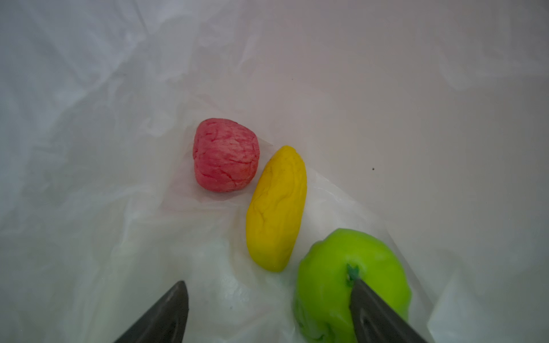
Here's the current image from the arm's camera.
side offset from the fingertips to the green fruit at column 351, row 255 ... right by 2.0 inches
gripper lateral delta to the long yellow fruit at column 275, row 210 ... right by 0.3 inches
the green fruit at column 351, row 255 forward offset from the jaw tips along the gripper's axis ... 0.8 inches
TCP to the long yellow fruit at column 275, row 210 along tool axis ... 3.2 inches
